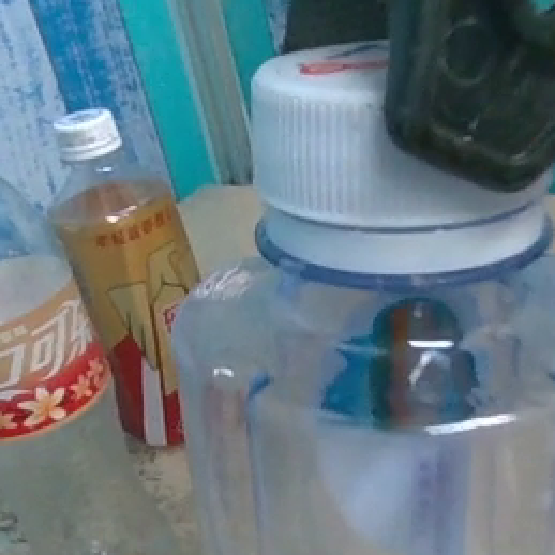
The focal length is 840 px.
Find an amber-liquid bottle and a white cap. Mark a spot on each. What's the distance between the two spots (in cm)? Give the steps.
Amber-liquid bottle: at (116, 217), depth ≈ 41.4 cm
White cap: at (86, 136), depth ≈ 40.6 cm
Difference across the image ≈ 4.0 cm
Depth difference = 41.4 - 40.6 = 0.8 cm
Straight-line distance = √(difference across the image² + depth difference²) = √(4.0² + 0.8²) = 4.1 cm
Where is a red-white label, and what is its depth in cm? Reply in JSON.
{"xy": [20, 378], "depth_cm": 29.0}
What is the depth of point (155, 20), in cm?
79.4
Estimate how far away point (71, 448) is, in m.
0.32
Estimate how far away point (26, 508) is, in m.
0.33
